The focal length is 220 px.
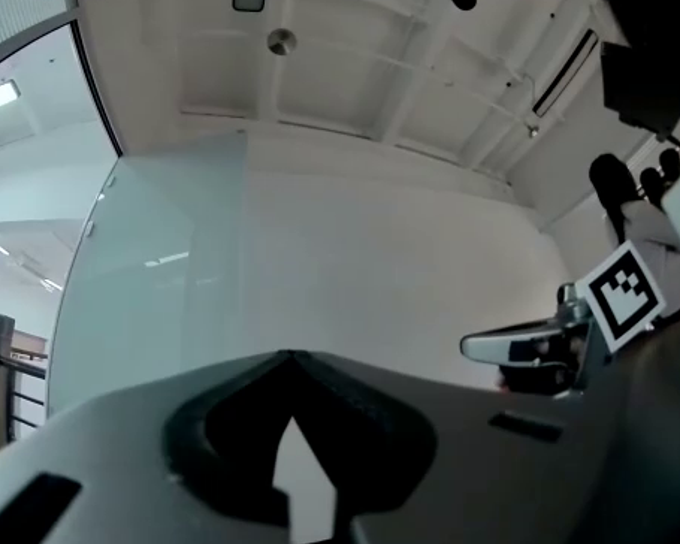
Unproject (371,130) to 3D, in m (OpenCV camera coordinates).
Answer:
(0.458, -1.765, 2.542)

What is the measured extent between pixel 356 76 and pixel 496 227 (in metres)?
2.27

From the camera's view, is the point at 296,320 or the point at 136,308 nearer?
the point at 136,308

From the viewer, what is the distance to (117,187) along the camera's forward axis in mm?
806

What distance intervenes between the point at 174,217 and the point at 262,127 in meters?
1.81

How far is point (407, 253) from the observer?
168.7cm

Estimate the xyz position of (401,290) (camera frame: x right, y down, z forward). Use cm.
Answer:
(41.1, 12.8, 153.3)

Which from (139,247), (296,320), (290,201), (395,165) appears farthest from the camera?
(395,165)

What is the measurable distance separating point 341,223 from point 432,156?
2.24 m

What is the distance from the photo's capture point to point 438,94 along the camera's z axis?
2.15 m

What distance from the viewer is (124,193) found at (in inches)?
31.67

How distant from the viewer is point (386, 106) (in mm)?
2212

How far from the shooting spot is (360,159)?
7.631 feet

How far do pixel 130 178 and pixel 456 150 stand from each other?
391.3cm

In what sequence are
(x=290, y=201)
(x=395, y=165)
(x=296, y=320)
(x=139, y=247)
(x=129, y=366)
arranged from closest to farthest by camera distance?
(x=129, y=366) < (x=139, y=247) < (x=296, y=320) < (x=290, y=201) < (x=395, y=165)

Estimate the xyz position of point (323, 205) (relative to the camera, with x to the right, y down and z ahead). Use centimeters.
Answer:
(-11.4, -49.2, 161.4)

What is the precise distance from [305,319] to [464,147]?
343.2 centimetres

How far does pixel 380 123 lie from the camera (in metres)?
2.39

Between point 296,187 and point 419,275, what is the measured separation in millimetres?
1119

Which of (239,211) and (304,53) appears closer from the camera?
(239,211)

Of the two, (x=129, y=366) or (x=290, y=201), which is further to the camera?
(x=290, y=201)

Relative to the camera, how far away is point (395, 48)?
5.401 ft

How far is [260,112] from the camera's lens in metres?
1.97
